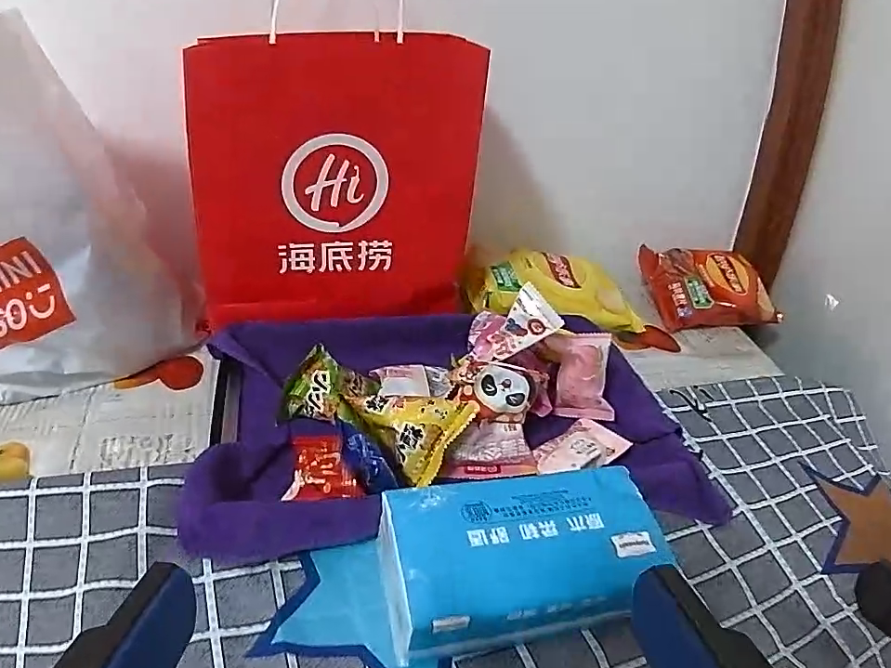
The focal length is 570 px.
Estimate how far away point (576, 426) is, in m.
0.433
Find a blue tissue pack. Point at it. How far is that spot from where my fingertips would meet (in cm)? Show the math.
Where the fingertips would meet: pixel (412, 560), depth ≈ 13.1 cm
Blue tissue pack: pixel (488, 564), depth ≈ 28.1 cm
Forward = object depth - fingertip depth = 28.1 - 13.1 = 15.0 cm
Right of the fingertips ≈ 3.8 cm
Down from the fingertips ≈ 4.3 cm
Distance = √(forward² + right² + down²) = √(15.0² + 3.8² + 4.3²) = 16.1 cm
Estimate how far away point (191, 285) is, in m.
0.496
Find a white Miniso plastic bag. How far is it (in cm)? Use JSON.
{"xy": [3, 225], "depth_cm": 31.6}
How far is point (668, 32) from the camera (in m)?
0.499
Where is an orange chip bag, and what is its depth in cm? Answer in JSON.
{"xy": [700, 287], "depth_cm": 60.5}
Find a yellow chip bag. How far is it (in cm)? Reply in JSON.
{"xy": [575, 287], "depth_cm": 56.6}
